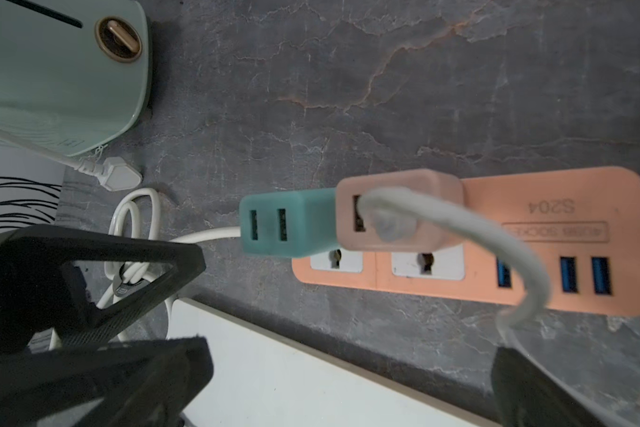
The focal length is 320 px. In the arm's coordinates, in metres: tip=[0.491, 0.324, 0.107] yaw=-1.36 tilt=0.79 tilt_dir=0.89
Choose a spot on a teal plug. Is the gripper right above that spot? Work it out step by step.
Teal plug: at (284, 225)
Where the gripper would land: (433, 302)
Offset right in the image ≈ -0.039 m
Offset up in the image ≈ 0.039 m
Image right, in the arm's axes = (cos(yaw), sin(yaw)) = (cos(-1.36), sin(-1.36)) = (0.209, -0.978)
Image up, in the arm's axes = (-sin(yaw), cos(yaw)) = (0.978, 0.209)
Move = offset right * image right + offset up * image up = -0.039 * (0.209, -0.978) + 0.039 * (0.978, 0.209) = (0.030, 0.046) m
Target = tip + move = (0.491, 0.324) + (0.030, 0.046) = (0.521, 0.370) m
Length of the move = sqrt(0.030^2 + 0.046^2) = 0.055 m
Lined up (within 0.02 m)? 0.055 >= 0.02, so no
